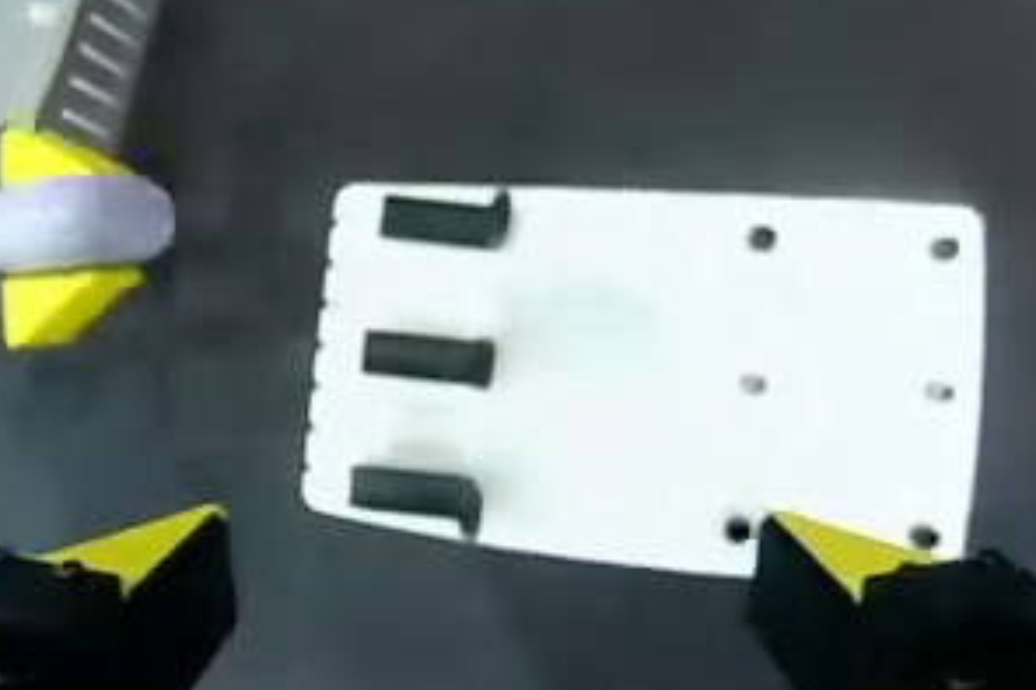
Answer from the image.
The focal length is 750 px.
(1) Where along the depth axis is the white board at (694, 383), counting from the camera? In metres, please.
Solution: Its depth is about 0.29 m.
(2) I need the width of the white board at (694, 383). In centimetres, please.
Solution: Around 16 cm across.
